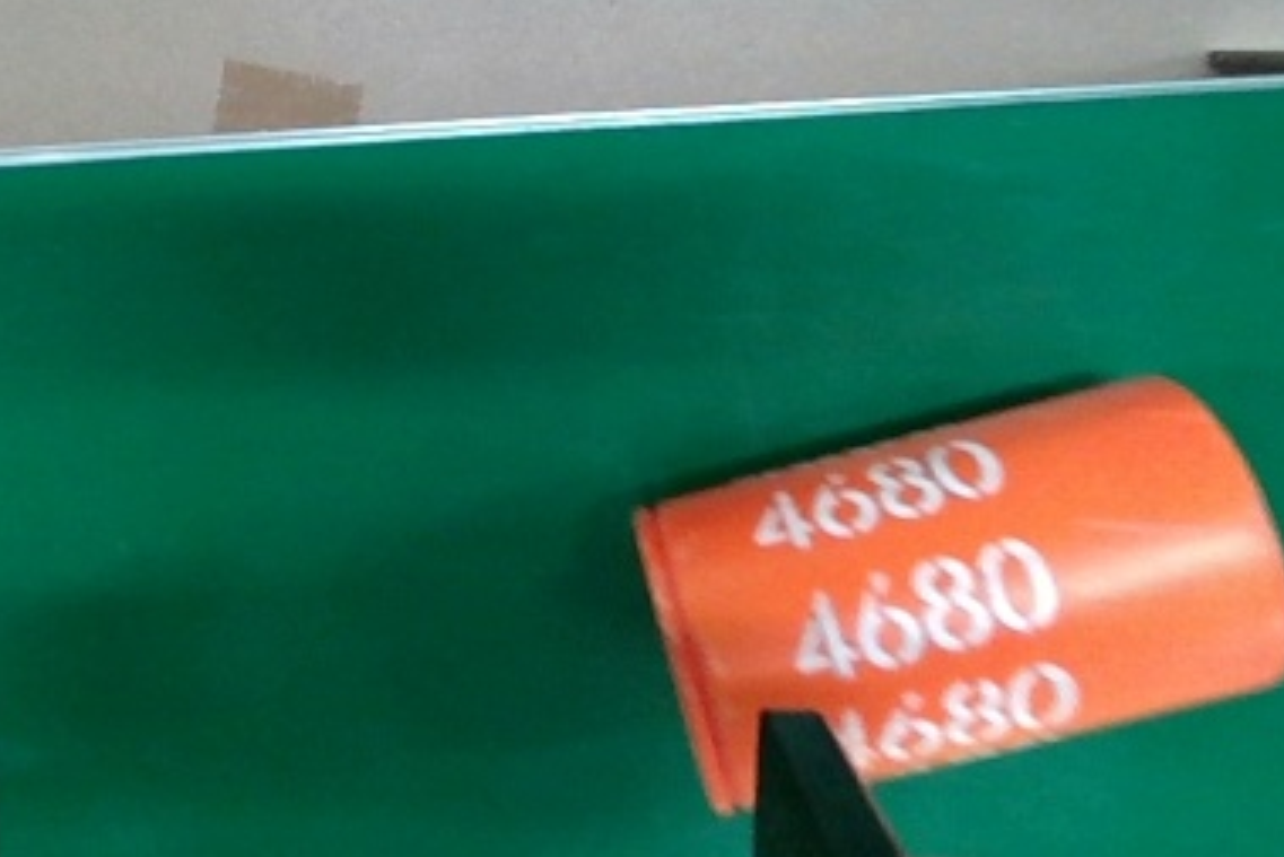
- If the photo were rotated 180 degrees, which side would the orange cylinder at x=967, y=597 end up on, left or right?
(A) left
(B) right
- (A) left
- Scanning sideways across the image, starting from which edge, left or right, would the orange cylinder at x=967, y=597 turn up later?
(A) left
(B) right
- (A) left
